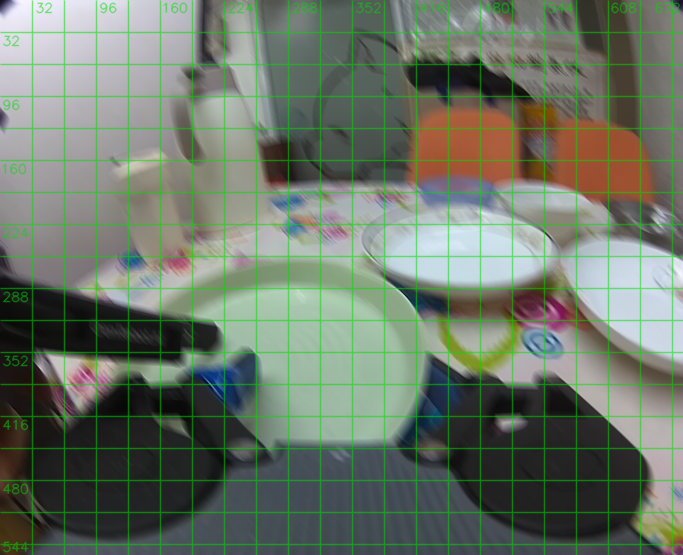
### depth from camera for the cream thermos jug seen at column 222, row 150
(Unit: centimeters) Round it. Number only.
39

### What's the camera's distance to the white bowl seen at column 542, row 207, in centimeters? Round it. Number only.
26

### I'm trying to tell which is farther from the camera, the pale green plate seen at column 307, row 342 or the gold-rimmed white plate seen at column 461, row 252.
gold-rimmed white plate

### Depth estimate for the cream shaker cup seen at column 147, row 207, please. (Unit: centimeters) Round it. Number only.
34

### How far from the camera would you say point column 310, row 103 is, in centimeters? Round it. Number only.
154

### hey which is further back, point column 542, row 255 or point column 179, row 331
point column 542, row 255

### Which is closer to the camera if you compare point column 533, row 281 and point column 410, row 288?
point column 533, row 281

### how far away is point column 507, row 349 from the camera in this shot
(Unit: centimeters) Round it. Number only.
18

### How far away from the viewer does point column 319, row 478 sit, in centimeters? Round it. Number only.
5

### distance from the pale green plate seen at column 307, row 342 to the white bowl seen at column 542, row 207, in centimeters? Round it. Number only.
26

